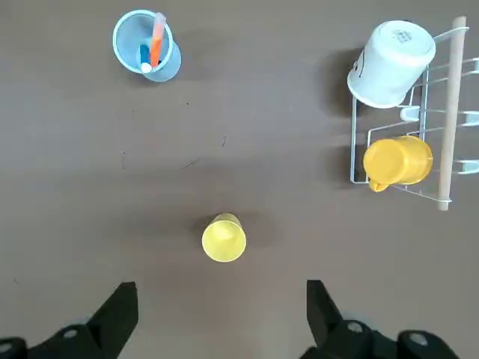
What's the actual width across the yellow cup at 401,160? (Unit: centimeters) Round it. Answer in a sentence.
Answer: It measures about 7 centimeters.
Which one is farther, camera-wise: the blue cup at 133,29 or the rack at 412,112? Tell me briefly.
Answer: The blue cup, by depth.
What would a ruler say the yellow cup at 401,160 is, lengthwise? (Unit: centimeters) Round it. Tell me briefly.
Answer: 10 centimeters, roughly.
